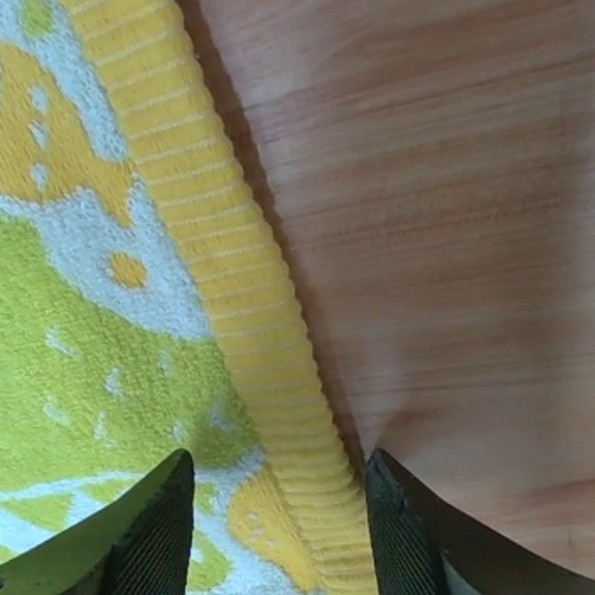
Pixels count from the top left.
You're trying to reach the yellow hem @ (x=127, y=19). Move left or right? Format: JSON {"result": "left"}
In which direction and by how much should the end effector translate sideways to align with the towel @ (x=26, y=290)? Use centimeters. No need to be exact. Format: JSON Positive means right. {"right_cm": -6}
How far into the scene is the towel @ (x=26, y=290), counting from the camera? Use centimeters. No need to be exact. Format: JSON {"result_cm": 14}
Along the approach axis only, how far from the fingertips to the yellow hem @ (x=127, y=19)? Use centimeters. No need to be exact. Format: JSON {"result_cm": 3}
